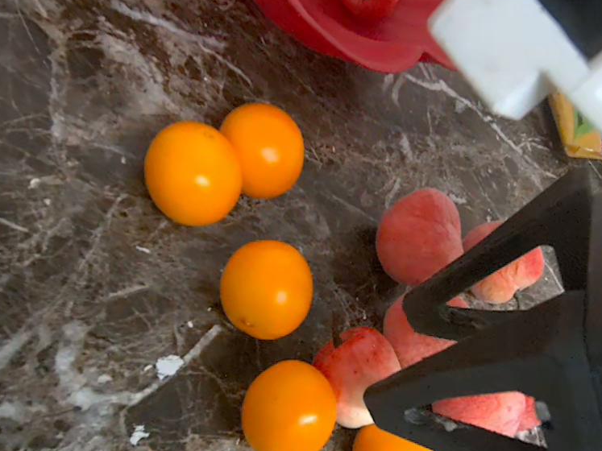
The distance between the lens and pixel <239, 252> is 7 in.
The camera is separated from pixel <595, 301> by 5 in.
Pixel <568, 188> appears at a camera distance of 7 in.
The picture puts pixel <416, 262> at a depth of 9 in.
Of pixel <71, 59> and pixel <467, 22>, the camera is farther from pixel <71, 59>.
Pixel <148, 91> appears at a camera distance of 8 in.
